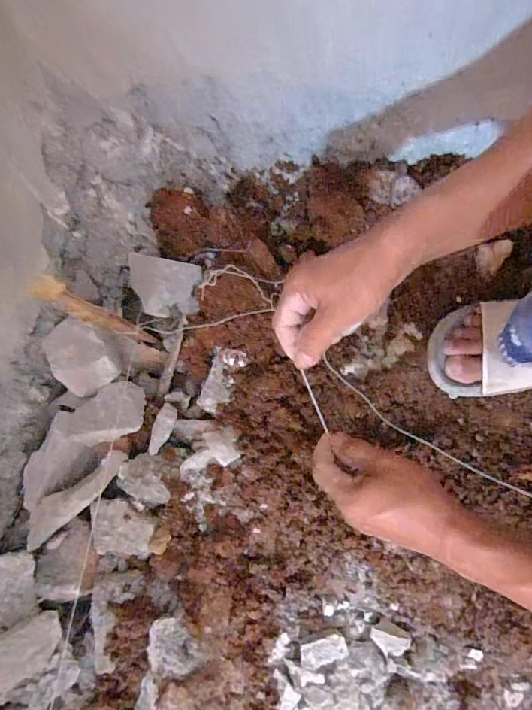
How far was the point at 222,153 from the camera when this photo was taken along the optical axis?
2.104ft

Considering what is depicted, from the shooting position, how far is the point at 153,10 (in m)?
0.460

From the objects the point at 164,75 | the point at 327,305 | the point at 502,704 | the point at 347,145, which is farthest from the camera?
the point at 347,145

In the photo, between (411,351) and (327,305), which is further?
(411,351)

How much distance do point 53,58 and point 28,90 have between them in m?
0.050

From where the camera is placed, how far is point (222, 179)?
65.0cm

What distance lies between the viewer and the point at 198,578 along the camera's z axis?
48.8 cm

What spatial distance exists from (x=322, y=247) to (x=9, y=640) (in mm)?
576

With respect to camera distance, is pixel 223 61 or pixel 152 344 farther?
pixel 152 344

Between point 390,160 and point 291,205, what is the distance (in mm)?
153

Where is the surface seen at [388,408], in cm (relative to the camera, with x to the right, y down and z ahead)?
(15.1, 6.6, 52.5)

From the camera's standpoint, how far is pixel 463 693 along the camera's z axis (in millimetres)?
457

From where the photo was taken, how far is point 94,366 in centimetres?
55.5

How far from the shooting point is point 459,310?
1.731 ft

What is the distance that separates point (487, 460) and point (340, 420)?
0.171 meters

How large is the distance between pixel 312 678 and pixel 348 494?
0.262 meters

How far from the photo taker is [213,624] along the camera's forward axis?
0.470 meters

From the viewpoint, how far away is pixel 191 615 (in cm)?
47.7

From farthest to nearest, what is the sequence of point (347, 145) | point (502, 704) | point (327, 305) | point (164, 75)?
point (347, 145) > point (164, 75) > point (502, 704) > point (327, 305)

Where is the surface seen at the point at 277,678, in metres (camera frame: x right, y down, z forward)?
(0.012, 0.340, 0.450)

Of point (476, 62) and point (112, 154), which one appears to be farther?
point (112, 154)

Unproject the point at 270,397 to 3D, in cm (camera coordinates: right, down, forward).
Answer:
(0.5, 5.2, 52.1)

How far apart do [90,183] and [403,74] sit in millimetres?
436
